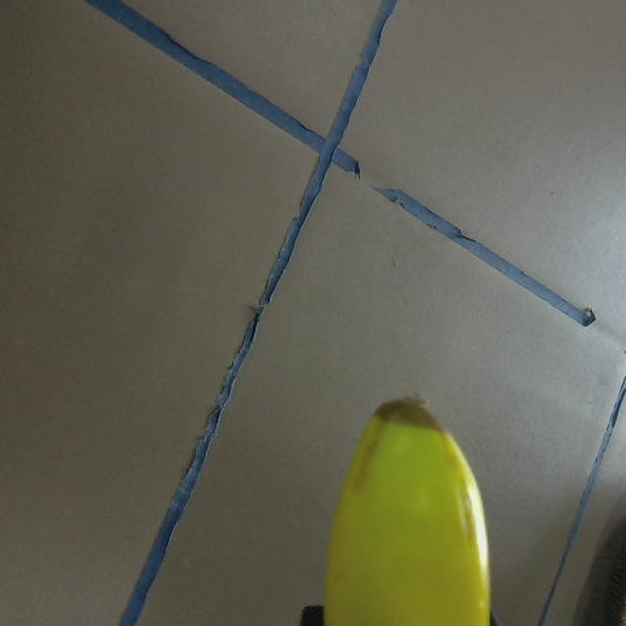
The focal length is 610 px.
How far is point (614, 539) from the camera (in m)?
0.621
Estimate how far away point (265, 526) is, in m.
0.388
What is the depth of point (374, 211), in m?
0.402
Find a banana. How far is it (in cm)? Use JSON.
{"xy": [408, 548], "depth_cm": 13.8}
